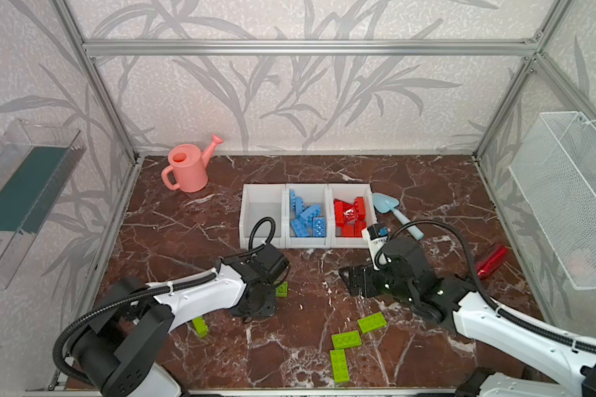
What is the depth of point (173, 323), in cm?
46.1
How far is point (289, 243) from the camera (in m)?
0.973
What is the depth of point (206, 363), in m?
0.818
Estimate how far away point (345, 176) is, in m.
1.168
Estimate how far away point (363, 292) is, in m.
0.744
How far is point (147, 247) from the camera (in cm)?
100.6
